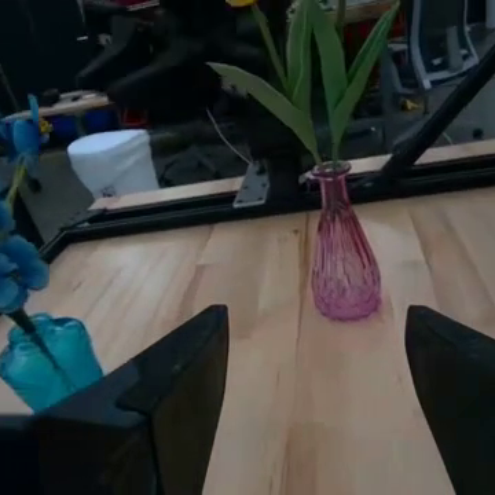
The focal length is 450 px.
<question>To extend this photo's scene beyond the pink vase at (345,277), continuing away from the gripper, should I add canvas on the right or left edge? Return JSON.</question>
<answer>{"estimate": "right"}</answer>
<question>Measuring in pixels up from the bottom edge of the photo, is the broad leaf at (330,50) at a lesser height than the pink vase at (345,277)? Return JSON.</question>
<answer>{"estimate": "no"}</answer>
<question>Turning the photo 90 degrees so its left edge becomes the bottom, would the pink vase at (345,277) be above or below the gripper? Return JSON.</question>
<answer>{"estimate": "above"}</answer>
